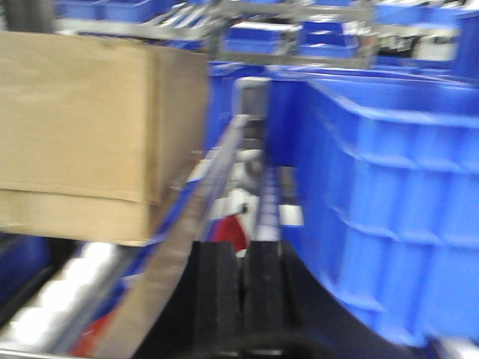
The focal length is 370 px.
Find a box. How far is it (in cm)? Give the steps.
Location: (89, 128)
Endpoints: (91, 240), (105, 39)
Apparent span = √((105 - 91)² + (240 - 39)²) = 201 px
Real span ≈ 18.6 cm
Depth = focal length × real span / apparent span = 370 × 18.6 / 201 = 34.2 cm
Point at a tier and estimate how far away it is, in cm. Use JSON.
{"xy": [389, 187], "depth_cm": 24.7}
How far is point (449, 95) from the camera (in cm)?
59.4
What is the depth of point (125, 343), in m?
0.233
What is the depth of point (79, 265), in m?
0.375
